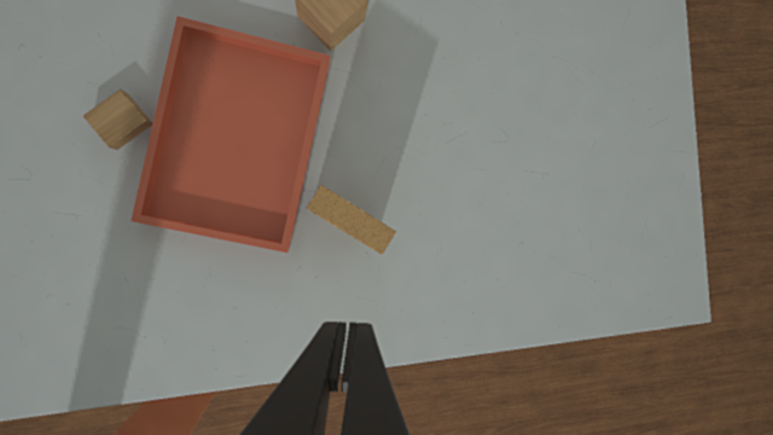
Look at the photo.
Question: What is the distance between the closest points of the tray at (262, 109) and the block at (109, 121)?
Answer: 7 mm

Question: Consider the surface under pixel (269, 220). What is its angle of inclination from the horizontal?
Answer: 0 degrees

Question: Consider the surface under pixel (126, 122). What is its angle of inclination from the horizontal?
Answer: 0 degrees

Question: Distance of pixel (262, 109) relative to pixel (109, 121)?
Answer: 140 mm

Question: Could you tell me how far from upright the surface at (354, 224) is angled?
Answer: 90 degrees

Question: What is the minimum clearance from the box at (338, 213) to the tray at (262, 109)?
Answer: 12 mm

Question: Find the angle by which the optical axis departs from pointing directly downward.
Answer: 7 degrees

